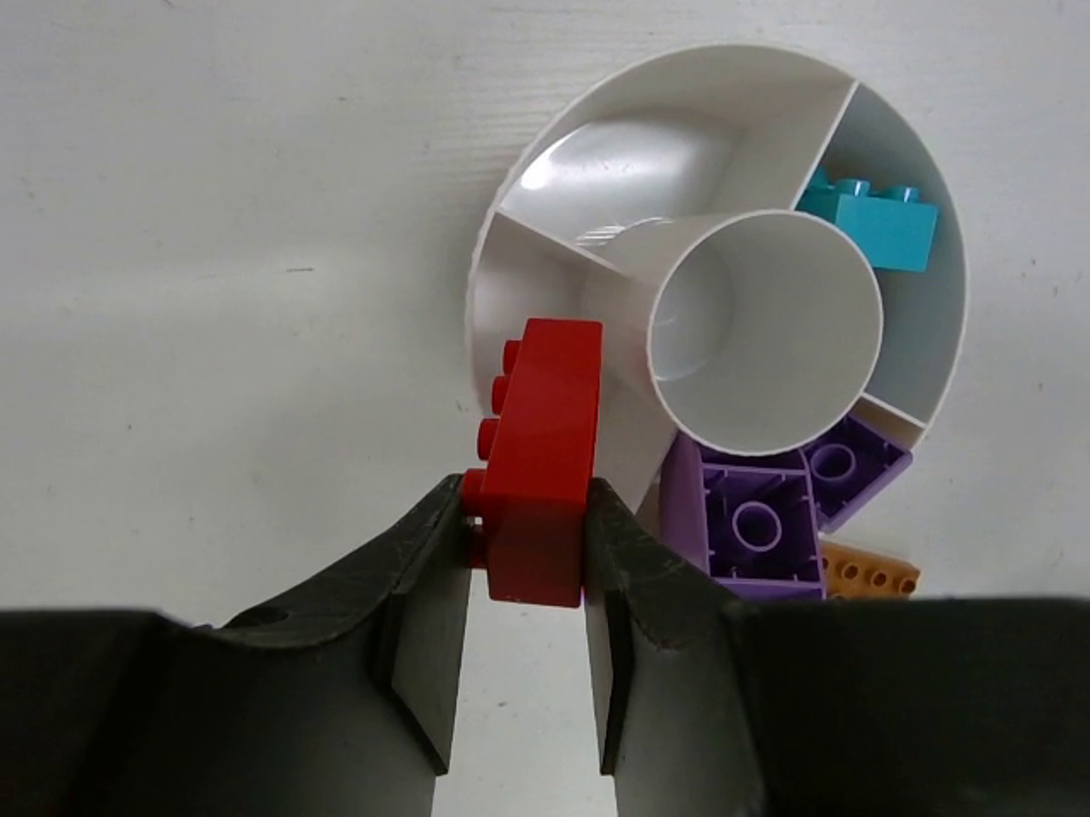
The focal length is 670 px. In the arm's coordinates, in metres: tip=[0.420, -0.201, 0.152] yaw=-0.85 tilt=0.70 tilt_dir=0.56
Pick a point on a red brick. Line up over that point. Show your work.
Red brick: at (549, 426)
Going straight down, the gripper lands at: (523, 490)
Gap right in the image ≈ 0.005 m
Gap up in the image ≈ 0.015 m
Image right, in the arm's axes = (cos(yaw), sin(yaw)) = (cos(-0.85), sin(-0.85)) = (0.660, -0.751)
Image up, in the arm's axes = (-sin(yaw), cos(yaw)) = (0.751, 0.660)
Move = gap right × image right + gap up × image up = 0.005 × (0.660, -0.751) + 0.015 × (0.751, 0.660) = (0.015, 0.006) m
New position = tip + move = (0.420, -0.201) + (0.015, 0.006) = (0.435, -0.195) m
Length of the move = √(0.015² + 0.006²) = 0.016 m
Lined up before the move (within 0.02 m)? 0.016 < 0.02, so yes
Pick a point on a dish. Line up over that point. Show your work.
Dish: at (716, 77)
Going straight down, the gripper lands at: (523, 490)
Gap right in the image ≈ 0.063 m
Gap up in the image ≈ 0.104 m
Image right, in the arm's axes = (cos(yaw), sin(yaw)) = (cos(-0.85), sin(-0.85)) = (0.660, -0.751)
Image up, in the arm's axes = (-sin(yaw), cos(yaw)) = (0.751, 0.660)
Move = gap right × image right + gap up × image up = 0.063 × (0.660, -0.751) + 0.104 × (0.751, 0.660) = (0.120, 0.021) m
New position = tip + move = (0.420, -0.201) + (0.120, 0.021) = (0.540, -0.180) m
Length of the move = √(0.120² + 0.021²) = 0.122 m
Lined up before the move (within 0.02 m)? 0.122 ≥ 0.02, so no
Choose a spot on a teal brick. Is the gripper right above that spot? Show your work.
Teal brick: at (869, 218)
Going straight down, the gripper lands at: (523, 490)
Gap right in the image ≈ 0.104 m
Gap up in the image ≈ 0.063 m
Image right, in the arm's axes = (cos(yaw), sin(yaw)) = (cos(-0.85), sin(-0.85)) = (0.660, -0.751)
Image up, in the arm's axes = (-sin(yaw), cos(yaw)) = (0.751, 0.660)
Move = gap right × image right + gap up × image up = 0.104 × (0.660, -0.751) + 0.063 × (0.751, 0.660) = (0.116, -0.037) m
New position = tip + move = (0.420, -0.201) + (0.116, -0.037) = (0.536, -0.238) m
Length of the move = √(0.116² + (-0.037)²) = 0.122 m
Lined up (within 0.02 m)? 0.122 ≥ 0.02, so no
